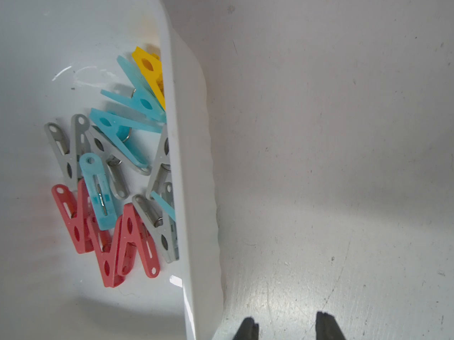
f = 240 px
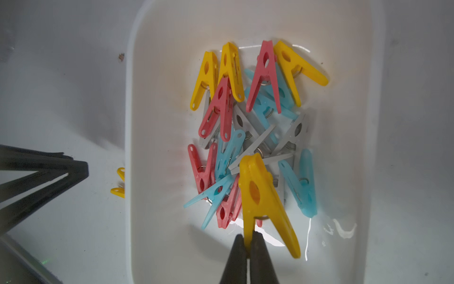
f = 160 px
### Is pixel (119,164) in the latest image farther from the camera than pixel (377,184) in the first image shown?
yes

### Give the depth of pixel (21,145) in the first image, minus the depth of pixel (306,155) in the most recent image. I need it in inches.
2.7

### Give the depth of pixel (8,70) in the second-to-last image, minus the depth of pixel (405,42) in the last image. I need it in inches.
2.9

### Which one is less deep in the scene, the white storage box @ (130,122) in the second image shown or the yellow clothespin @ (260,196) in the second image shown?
yellow clothespin

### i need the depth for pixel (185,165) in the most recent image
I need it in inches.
6.7

